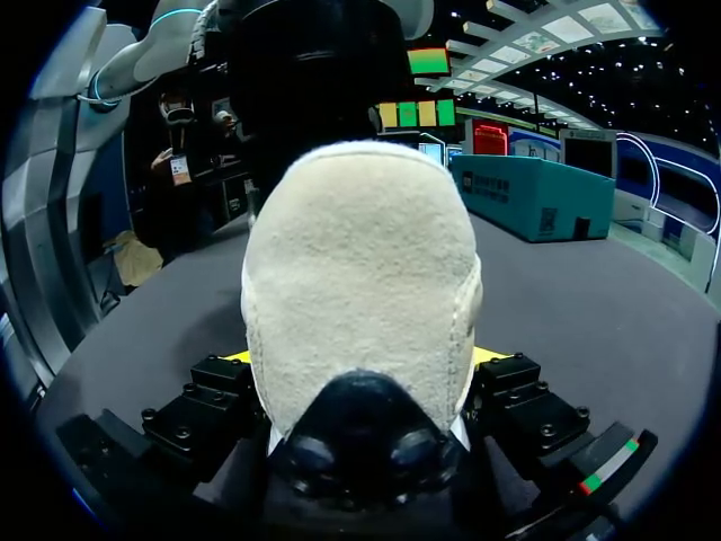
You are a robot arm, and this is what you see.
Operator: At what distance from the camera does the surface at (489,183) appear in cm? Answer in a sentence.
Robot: The surface at (489,183) is at a depth of 44.2 centimeters.
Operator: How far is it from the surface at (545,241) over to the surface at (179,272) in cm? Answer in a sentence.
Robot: The distance from the surface at (545,241) to the surface at (179,272) is 59.6 centimeters.
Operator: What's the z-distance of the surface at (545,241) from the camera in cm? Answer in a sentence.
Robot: Measured from the camera, the surface at (545,241) is 32.7 centimeters away.
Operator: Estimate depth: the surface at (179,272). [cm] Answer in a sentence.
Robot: Measured from the camera, the surface at (179,272) is 28.1 centimeters away.
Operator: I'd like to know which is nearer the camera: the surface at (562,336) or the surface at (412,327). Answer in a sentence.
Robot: Comparing how far the surface at (562,336) and the surface at (412,327) are from the camera, the nearer is the surface at (412,327).
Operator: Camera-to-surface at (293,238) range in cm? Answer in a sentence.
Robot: The z-distance from the camera to the surface at (293,238) is 5.8 centimeters.
